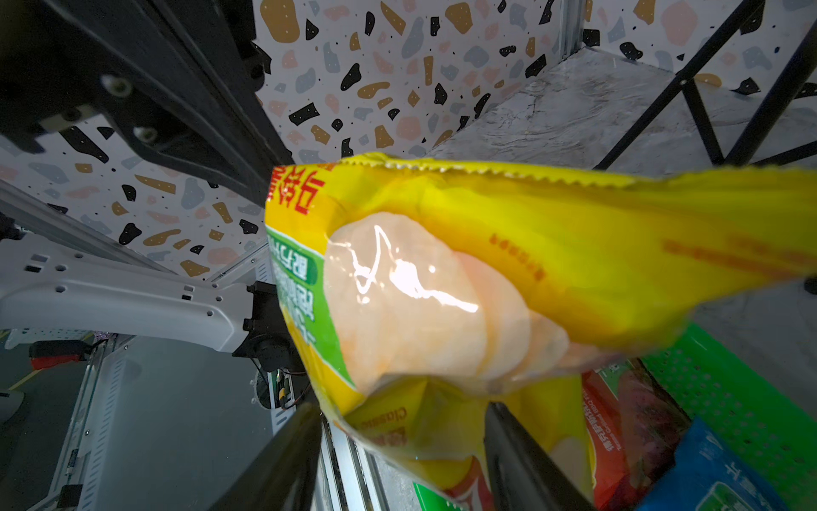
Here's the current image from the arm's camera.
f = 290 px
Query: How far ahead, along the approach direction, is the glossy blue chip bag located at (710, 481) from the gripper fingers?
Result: Approximately 5.3 cm.
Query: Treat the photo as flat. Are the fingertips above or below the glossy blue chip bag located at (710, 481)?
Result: In the photo, the fingertips are above the glossy blue chip bag located at (710, 481).
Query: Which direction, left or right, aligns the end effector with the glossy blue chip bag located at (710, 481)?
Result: Easy: right.
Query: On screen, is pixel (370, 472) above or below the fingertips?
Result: In the photo, pixel (370, 472) is below the fingertips.
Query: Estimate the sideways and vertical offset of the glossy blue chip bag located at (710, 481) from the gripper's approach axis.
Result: It's 21.7 cm to the right and 13.7 cm down.
